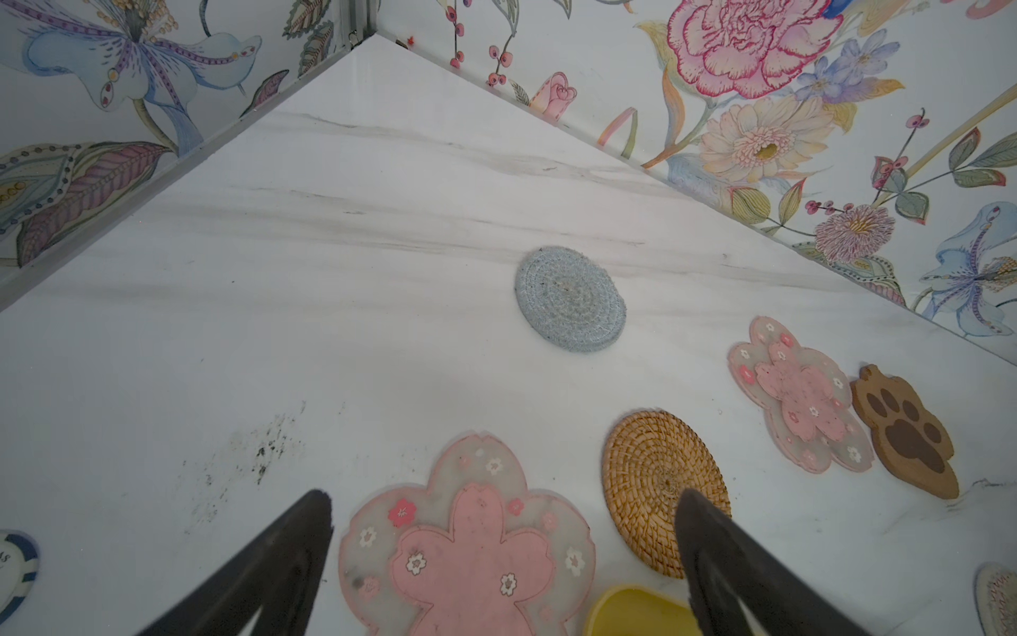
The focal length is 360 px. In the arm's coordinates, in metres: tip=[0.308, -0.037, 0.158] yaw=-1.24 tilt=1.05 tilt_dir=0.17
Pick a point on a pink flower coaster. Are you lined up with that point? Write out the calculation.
Pink flower coaster: at (467, 555)
Where the gripper would land, going straight down: (433, 536)
Offset right in the image: about 0.021 m
Offset up in the image: about -0.008 m
Image right, in the arm's axes = (cos(yaw), sin(yaw)) = (cos(-1.24), sin(-1.24)) = (0.325, -0.946)
Image up, in the arm's axes = (-sin(yaw), cos(yaw)) = (0.946, 0.325)
Move = offset right * image right + offset up * image up = 0.021 * (0.325, -0.946) + (-0.008) * (0.946, 0.325) = (-0.001, -0.022) m
New position = tip + move = (0.308, -0.037) + (-0.001, -0.022) = (0.307, -0.059) m
Distance to move = sqrt((-0.001)^2 + (-0.022)^2) = 0.022 m
Lined up (within 0.02 m)? 0.022 >= 0.02, so no
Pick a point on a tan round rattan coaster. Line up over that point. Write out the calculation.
Tan round rattan coaster: at (658, 460)
Where the gripper would land, going straight down: (433, 536)
Offset right in the image: about 0.170 m
Offset up in the image: about 0.047 m
Image right, in the arm's axes = (cos(yaw), sin(yaw)) = (cos(-1.24), sin(-1.24)) = (0.325, -0.946)
Image up, in the arm's axes = (-sin(yaw), cos(yaw)) = (0.946, 0.325)
Move = offset right * image right + offset up * image up = 0.170 * (0.325, -0.946) + 0.047 * (0.946, 0.325) = (0.100, -0.146) m
New position = tip + move = (0.308, -0.037) + (0.100, -0.146) = (0.408, -0.183) m
Distance to move = sqrt(0.100^2 + (-0.146)^2) = 0.177 m
Lined up already (within 0.02 m)? 0.177 >= 0.02, so no
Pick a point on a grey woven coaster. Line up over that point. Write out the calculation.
Grey woven coaster: at (567, 294)
Where the gripper would land, going straight down: (433, 536)
Offset right in the image: about 0.107 m
Offset up in the image: about 0.183 m
Image right, in the arm's axes = (cos(yaw), sin(yaw)) = (cos(-1.24), sin(-1.24)) = (0.325, -0.946)
Image up, in the arm's axes = (-sin(yaw), cos(yaw)) = (0.946, 0.325)
Move = offset right * image right + offset up * image up = 0.107 * (0.325, -0.946) + 0.183 * (0.946, 0.325) = (0.208, -0.042) m
New position = tip + move = (0.308, -0.037) + (0.208, -0.042) = (0.516, -0.079) m
Distance to move = sqrt(0.208^2 + (-0.042)^2) = 0.212 m
Lined up already (within 0.02 m)? 0.212 >= 0.02, so no
